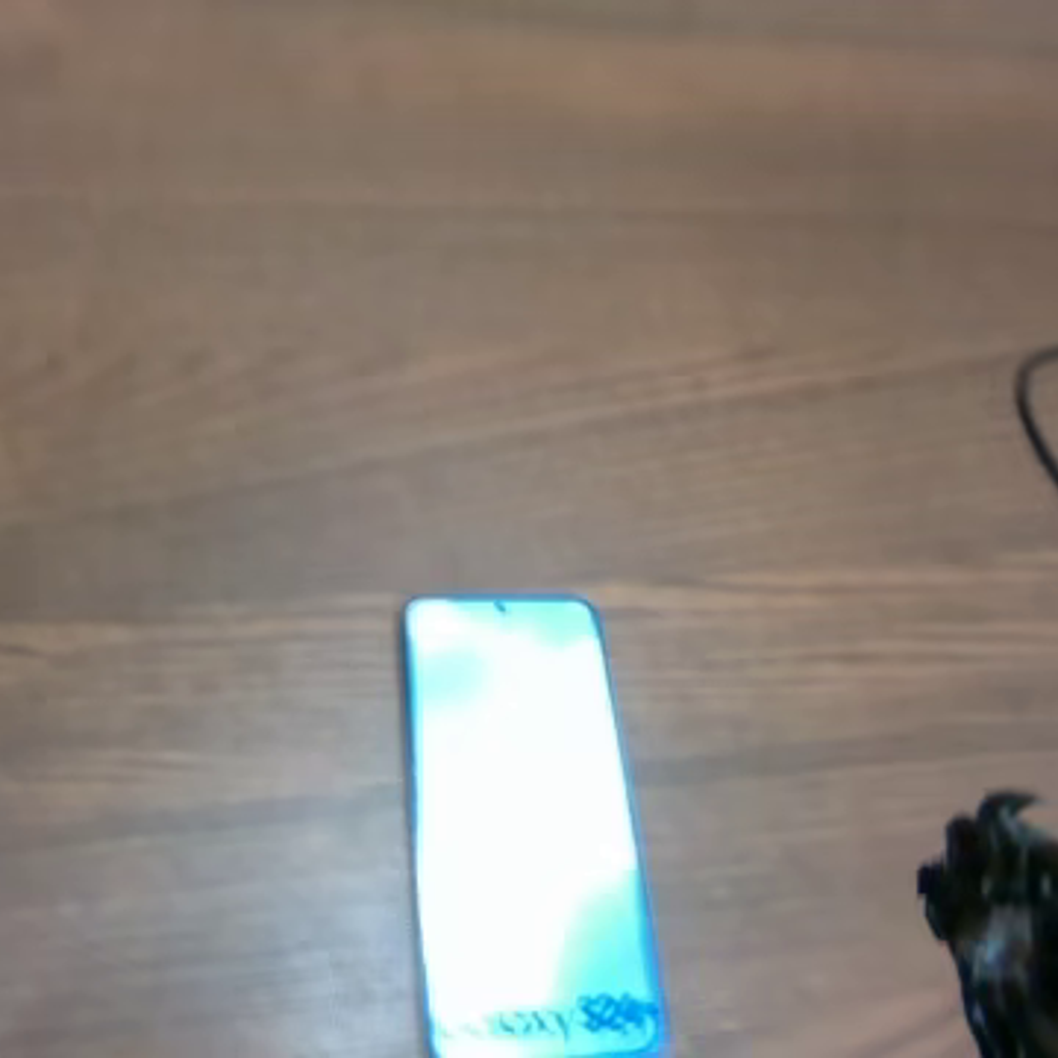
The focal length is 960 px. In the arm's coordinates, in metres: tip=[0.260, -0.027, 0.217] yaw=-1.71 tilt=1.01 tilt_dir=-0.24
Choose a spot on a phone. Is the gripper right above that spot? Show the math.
Phone: at (536, 944)
Going straight down, the gripper lands at: (296, 1029)
Offset right in the picture ≈ 0.074 m
Offset up in the picture ≈ 0.026 m
Picture right, in the arm's axes = (cos(yaw), sin(yaw)) = (cos(-1.71), sin(-1.71)) = (-0.139, -0.990)
Picture up, in the arm's axes = (-sin(yaw), cos(yaw)) = (0.990, -0.139)
Move = offset right × picture right + offset up × picture up = 0.074 × (-0.139, -0.990) + 0.026 × (0.990, -0.139) = (0.015, -0.077) m
Target = tip + move = (0.260, -0.027) + (0.015, -0.077) = (0.275, -0.104) m
Length of the move = √(0.015² + (-0.077)²) = 0.078 m
Lined up (within 0.02 m)? 0.078 ≥ 0.02, so no
